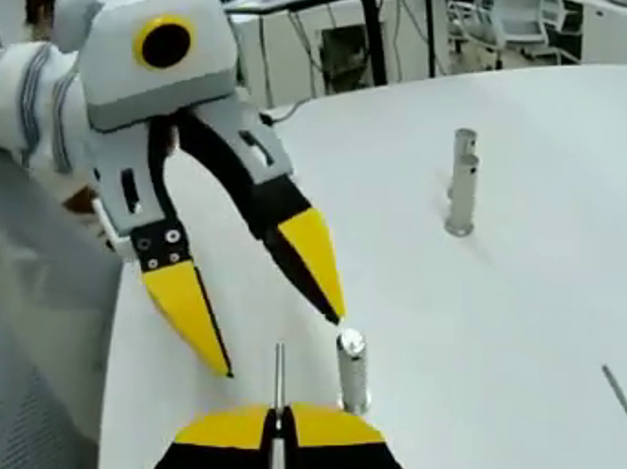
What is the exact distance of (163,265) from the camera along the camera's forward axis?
0.142m

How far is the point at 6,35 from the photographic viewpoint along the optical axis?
9.248 feet

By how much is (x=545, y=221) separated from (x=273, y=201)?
0.852 ft

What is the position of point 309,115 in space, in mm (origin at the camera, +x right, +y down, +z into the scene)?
(-3, -169, 535)

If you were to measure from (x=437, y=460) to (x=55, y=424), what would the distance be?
24.4 cm

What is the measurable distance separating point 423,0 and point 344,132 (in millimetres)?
1754

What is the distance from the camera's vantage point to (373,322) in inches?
9.77

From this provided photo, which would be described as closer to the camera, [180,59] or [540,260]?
[180,59]

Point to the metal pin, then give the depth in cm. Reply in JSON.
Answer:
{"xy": [353, 369], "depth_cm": 16.9}

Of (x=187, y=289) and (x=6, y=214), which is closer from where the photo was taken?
(x=187, y=289)

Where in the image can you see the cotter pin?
[280, 376]

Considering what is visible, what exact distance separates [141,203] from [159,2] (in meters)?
0.086

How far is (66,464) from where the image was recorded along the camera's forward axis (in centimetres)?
18.8

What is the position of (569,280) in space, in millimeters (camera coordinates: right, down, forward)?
(195, 34, 246)

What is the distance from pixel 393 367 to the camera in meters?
0.219

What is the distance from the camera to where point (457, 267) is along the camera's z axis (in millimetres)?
275

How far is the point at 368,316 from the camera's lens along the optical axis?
25.1 centimetres

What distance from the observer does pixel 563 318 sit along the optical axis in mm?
222

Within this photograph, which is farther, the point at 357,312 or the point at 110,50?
the point at 357,312
